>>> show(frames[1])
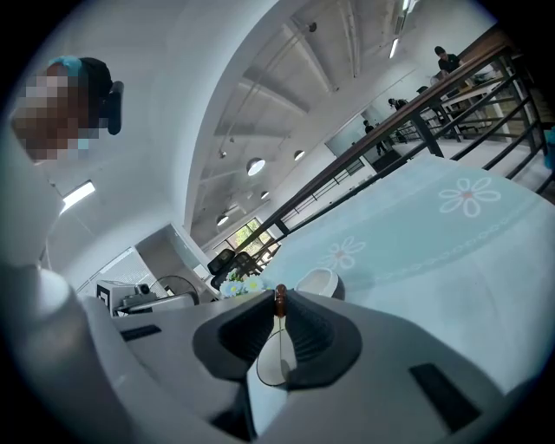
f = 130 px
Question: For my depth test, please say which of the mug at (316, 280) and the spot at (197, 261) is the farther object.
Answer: The farther one is the spot at (197, 261).

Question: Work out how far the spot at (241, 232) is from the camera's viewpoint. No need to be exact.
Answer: Close to 6.48 meters.

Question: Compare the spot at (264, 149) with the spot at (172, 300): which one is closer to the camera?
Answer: Closer: the spot at (172, 300)

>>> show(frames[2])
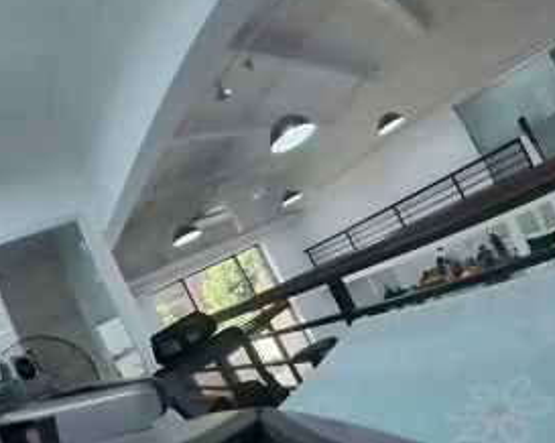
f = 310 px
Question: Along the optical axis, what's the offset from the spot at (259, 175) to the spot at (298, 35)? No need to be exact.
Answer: Around -2.56 meters, I think.

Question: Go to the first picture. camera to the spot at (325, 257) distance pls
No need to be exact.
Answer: Depth: 0.42 meters.

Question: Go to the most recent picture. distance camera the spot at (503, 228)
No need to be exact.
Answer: Maybe 5.38 meters.

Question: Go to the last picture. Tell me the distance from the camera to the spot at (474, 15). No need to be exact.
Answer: It's roughly 4.64 meters from the lens.

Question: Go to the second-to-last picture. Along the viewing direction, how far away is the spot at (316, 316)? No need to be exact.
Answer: I'd estimate 0.07 meters.

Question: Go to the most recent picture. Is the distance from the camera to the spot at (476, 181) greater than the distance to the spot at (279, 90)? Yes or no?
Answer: Yes

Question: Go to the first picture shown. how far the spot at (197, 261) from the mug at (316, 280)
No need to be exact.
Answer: Estimated: 2.91 meters.

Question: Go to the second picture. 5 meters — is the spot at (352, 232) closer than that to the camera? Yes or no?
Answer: No

